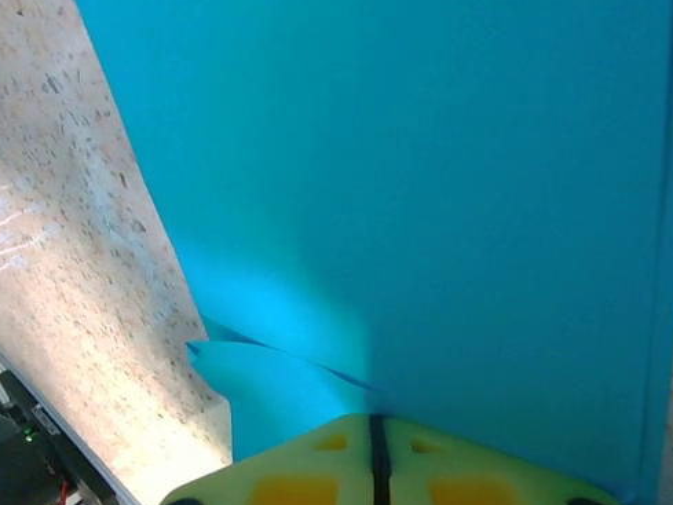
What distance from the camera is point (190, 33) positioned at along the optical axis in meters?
0.081

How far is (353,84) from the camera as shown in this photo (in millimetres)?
63

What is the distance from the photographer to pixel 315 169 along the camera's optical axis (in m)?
0.075

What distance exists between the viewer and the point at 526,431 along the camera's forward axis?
0.069m

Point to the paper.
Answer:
[416, 154]

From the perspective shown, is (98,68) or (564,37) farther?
(98,68)

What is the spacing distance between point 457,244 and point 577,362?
0.019m

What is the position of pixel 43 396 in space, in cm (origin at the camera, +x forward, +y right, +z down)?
(42.0, -21.9, 10.8)

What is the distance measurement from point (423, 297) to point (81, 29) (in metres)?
0.086

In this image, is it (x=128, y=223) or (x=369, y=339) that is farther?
(x=128, y=223)

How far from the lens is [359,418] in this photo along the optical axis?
87mm

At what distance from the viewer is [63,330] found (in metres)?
0.255

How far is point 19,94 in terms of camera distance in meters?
0.150

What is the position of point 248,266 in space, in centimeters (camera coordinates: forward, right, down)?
(10.1, -1.6, 0.3)

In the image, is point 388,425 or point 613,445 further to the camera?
point 388,425

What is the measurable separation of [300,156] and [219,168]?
0.072ft

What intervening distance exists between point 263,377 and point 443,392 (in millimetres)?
50

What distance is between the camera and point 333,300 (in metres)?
0.087
